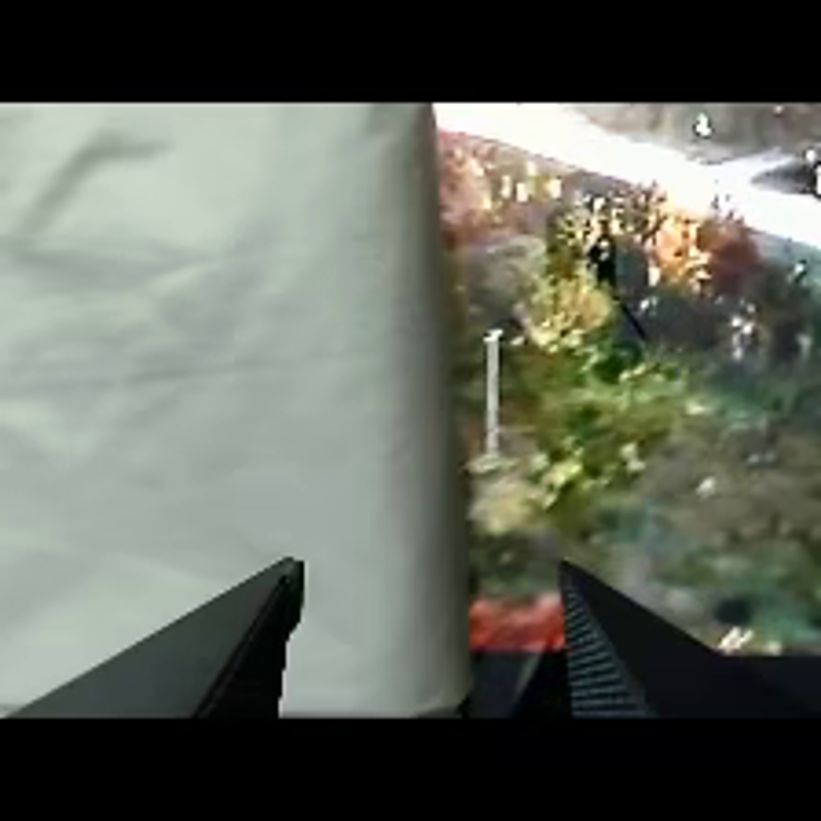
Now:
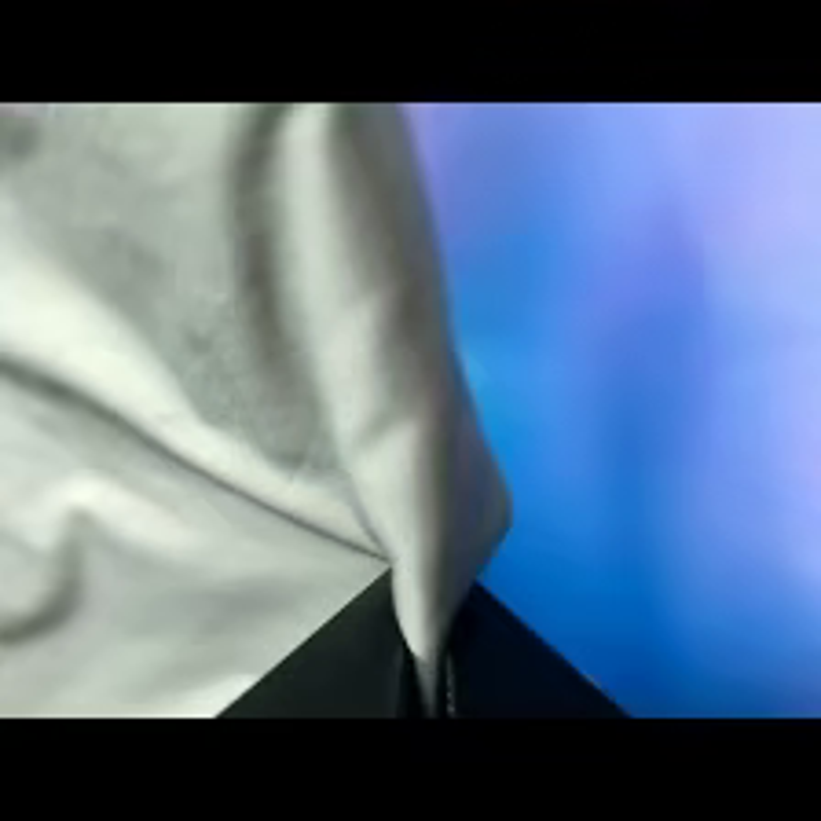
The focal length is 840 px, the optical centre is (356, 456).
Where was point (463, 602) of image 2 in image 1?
on the gripper
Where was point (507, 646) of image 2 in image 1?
on the gripper
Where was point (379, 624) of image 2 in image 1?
on the gripper
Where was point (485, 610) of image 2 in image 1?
on the gripper
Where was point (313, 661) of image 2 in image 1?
on the gripper
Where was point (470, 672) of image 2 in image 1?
on the gripper
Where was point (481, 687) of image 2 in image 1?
on the gripper
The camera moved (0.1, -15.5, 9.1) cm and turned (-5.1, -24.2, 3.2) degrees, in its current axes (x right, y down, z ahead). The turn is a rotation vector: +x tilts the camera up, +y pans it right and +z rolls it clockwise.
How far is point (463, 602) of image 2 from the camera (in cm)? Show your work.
Same point in image 1: it moves with the camera, so can't triangulate
Depth ≈ 14.2 cm
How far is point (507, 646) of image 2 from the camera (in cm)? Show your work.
Same point in image 1: it moves with the camera, so can't triangulate
Depth ≈ 12.3 cm
